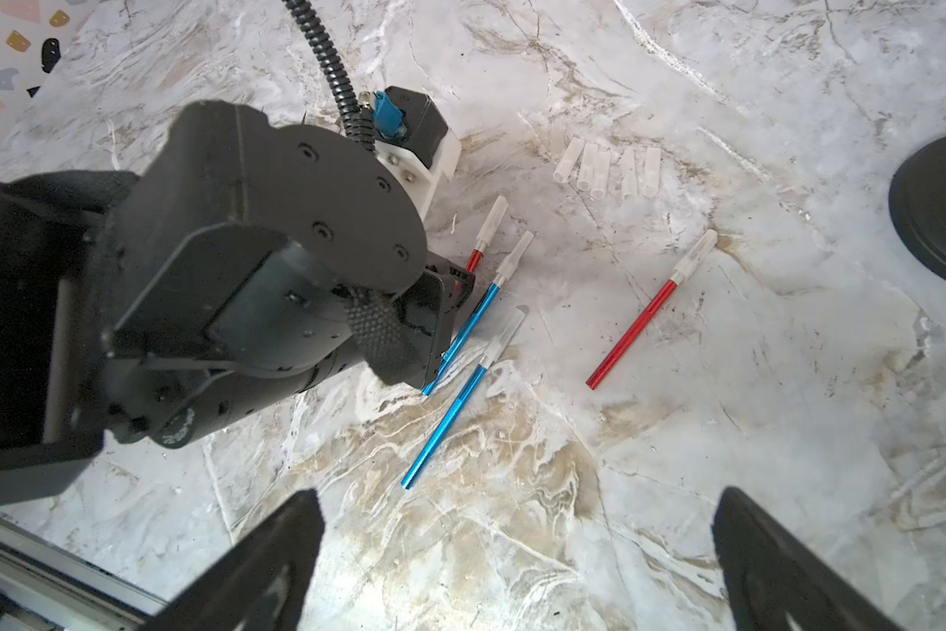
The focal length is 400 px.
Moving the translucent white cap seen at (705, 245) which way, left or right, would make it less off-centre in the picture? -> left
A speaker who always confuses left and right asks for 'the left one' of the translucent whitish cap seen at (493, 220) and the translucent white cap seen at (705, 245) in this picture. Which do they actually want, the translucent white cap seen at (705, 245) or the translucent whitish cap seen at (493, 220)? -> the translucent white cap
